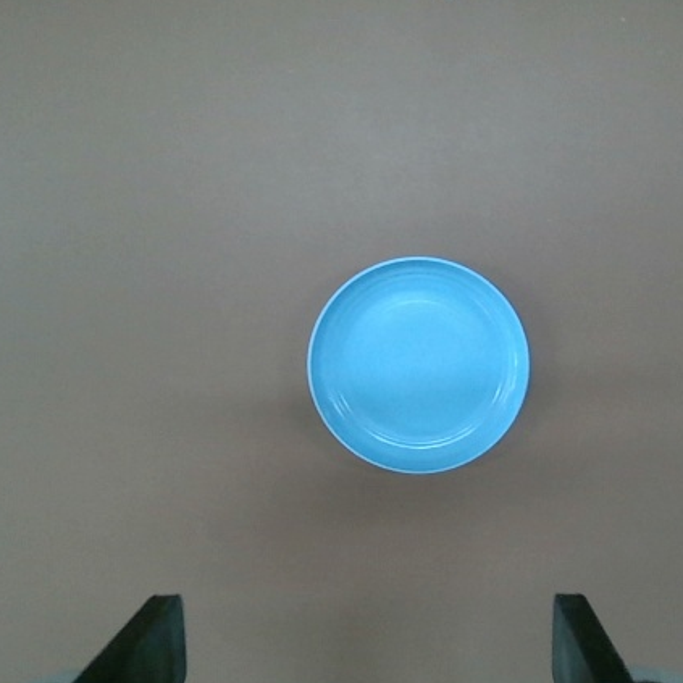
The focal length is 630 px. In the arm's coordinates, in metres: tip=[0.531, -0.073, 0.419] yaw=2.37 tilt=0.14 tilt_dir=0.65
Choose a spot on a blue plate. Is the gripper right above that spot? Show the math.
Blue plate: pixel (419, 367)
Where the gripper would land: (407, 339)
Error right in the picture ≈ 0.010 m
Error up in the picture ≈ -0.026 m
Picture right, in the arm's axes = (cos(yaw), sin(yaw)) = (cos(2.37), sin(2.37)) = (-0.717, 0.697)
Picture up, in the arm's axes = (-sin(yaw), cos(yaw)) = (-0.697, -0.717)
Move = error right × picture right + error up × picture up = 0.010 × (-0.717, 0.697) + (-0.026) × (-0.697, -0.717) = (0.011, 0.026) m
Target = tip + move = (0.531, -0.073) + (0.011, 0.026) = (0.542, -0.047) m
Length of the move = √(0.011² + 0.026²) = 0.028 m
Lined up (within 0.02 m)? 0.028 ≥ 0.02, so no
